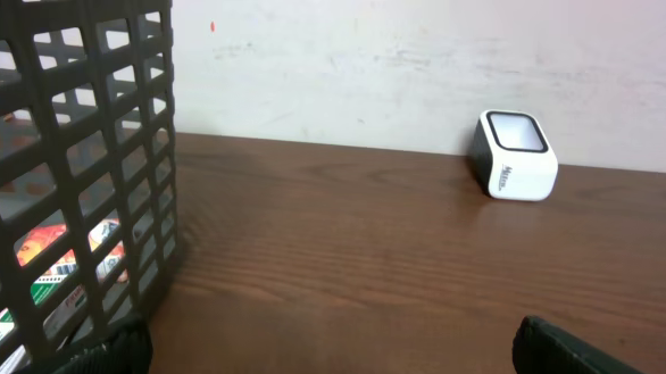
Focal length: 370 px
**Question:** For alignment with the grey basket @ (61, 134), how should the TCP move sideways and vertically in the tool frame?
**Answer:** 0.111 metres left; 0.032 metres up

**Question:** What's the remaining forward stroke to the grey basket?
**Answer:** 0.077 metres

